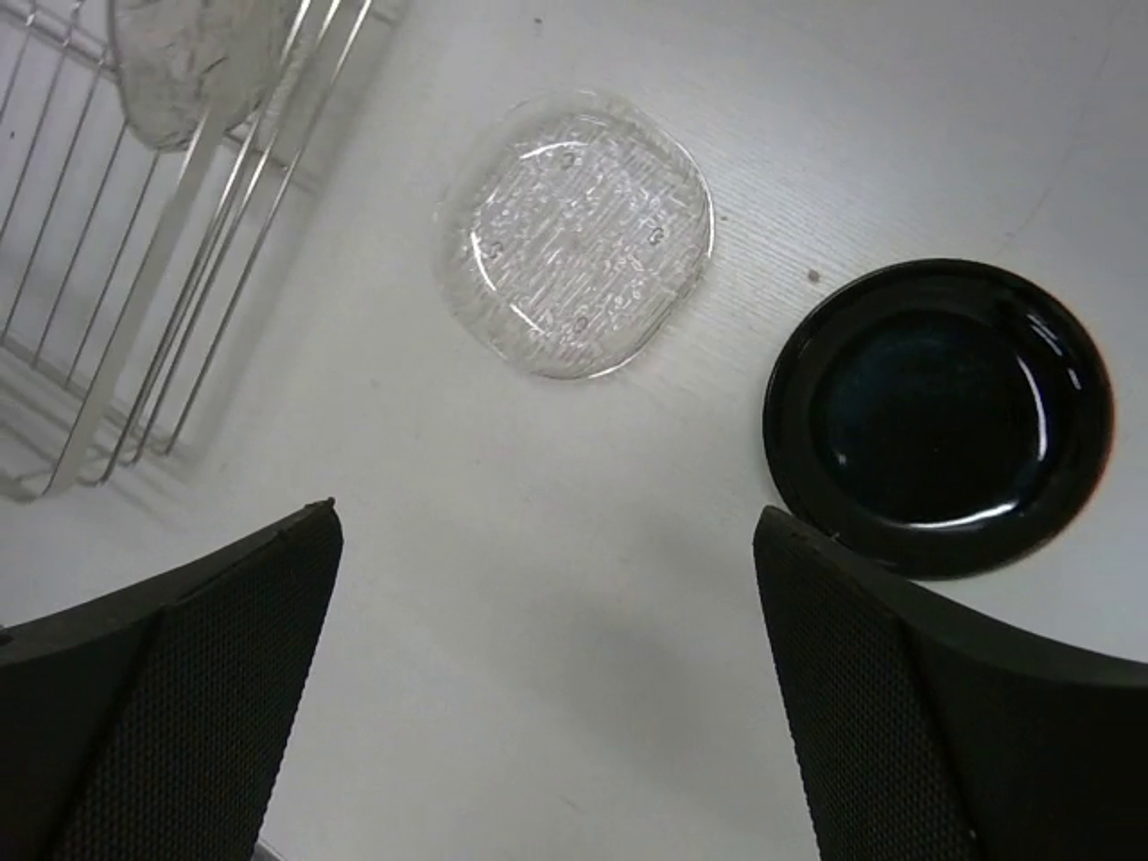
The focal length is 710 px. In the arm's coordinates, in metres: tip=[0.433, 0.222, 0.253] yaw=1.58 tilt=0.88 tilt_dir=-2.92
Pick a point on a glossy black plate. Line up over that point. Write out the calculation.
Glossy black plate: pixel (935, 413)
Going straight down, the gripper lands at: (670, 457)
Error right in the image ≈ 0.128 m
Error up in the image ≈ 0.025 m
Image right, in the arm's axes = (cos(yaw), sin(yaw)) = (cos(1.58), sin(1.58)) = (-0.009, 1.000)
Image up, in the arm's axes = (-sin(yaw), cos(yaw)) = (-1.000, -0.009)
Move = error right · image right + error up · image up = 0.128 · (-0.009, 1.000) + 0.025 · (-1.000, -0.009) = (-0.026, 0.128) m
New position = tip + move = (0.433, 0.222) + (-0.026, 0.128) = (0.407, 0.350) m
Length of the move = √((-0.026)² + 0.128²) = 0.131 m
Lined up before moving (within 0.02 m)? 0.131 ≥ 0.02, so no
